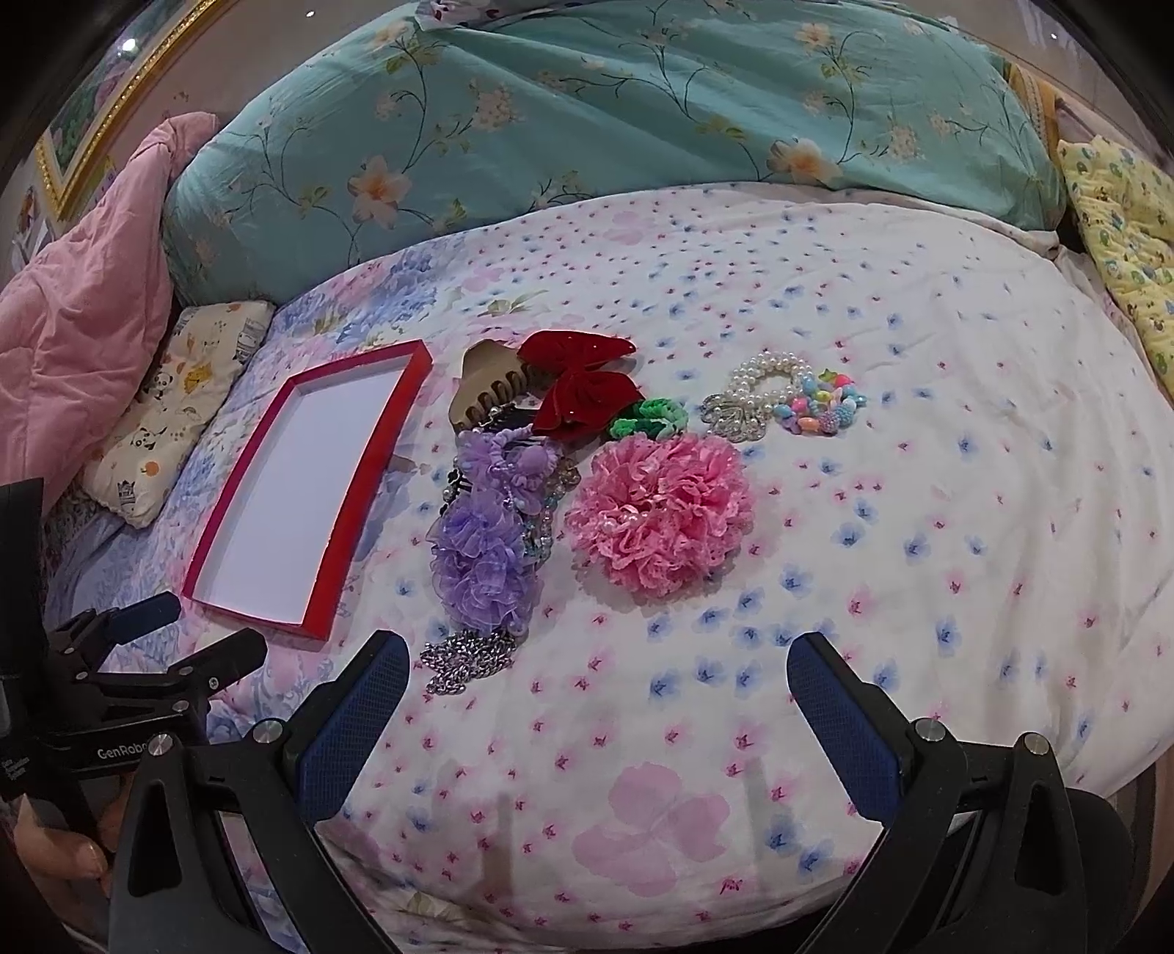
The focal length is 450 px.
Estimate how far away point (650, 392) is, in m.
0.32
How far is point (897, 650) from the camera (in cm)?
16.2
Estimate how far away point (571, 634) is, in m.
0.23
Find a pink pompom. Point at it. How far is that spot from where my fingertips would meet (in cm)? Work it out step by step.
Where the fingertips would meet: pixel (599, 627), depth ≈ 12.9 cm
Pink pompom: pixel (662, 511), depth ≈ 21.2 cm
Ahead = object depth - fingertip depth = 21.2 - 12.9 = 8.3 cm
Right of the fingertips ≈ 3.0 cm
Down from the fingertips ≈ -3.2 cm
Straight-line distance = sqrt(ahead^2 + right^2 + down^2) = sqrt(8.3^2 + 3.0^2 + (-3.2)^2) = 9.4 cm
